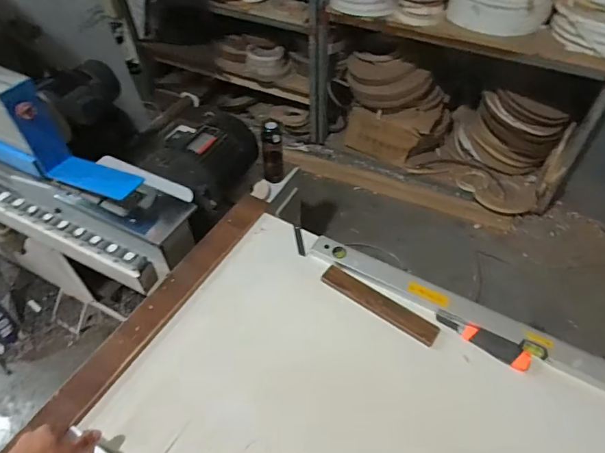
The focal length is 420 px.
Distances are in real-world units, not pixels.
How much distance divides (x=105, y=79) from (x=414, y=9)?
130.6 centimetres

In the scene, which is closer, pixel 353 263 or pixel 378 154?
pixel 353 263

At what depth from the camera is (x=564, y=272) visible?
6.664 ft

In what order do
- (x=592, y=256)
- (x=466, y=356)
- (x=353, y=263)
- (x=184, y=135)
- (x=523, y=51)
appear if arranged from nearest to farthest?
1. (x=466, y=356)
2. (x=353, y=263)
3. (x=184, y=135)
4. (x=523, y=51)
5. (x=592, y=256)

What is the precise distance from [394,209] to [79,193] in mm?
1484

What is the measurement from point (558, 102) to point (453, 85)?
1.845 ft

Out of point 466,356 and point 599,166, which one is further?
point 599,166

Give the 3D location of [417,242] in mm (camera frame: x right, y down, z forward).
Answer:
(571, 79, 2082)

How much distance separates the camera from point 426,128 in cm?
211.1

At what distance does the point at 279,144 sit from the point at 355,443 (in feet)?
3.009

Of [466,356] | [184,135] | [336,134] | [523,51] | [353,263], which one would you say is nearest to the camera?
[466,356]

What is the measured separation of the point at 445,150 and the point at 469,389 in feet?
5.424

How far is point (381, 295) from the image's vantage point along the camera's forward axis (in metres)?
0.897

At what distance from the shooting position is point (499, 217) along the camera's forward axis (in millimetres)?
2070

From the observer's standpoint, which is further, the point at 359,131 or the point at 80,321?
the point at 359,131

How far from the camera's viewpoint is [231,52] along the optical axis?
246.6 centimetres

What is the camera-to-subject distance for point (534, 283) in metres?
1.812

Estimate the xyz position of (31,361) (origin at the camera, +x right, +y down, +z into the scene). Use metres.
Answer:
(-1.029, 0.514, 1.641)

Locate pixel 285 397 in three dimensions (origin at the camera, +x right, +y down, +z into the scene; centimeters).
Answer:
(-3.0, 30.8, 76.6)

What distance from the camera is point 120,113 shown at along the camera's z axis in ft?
3.972

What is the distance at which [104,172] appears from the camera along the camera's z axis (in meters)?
0.993

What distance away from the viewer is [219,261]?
3.096 ft

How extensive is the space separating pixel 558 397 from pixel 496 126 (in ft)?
5.300
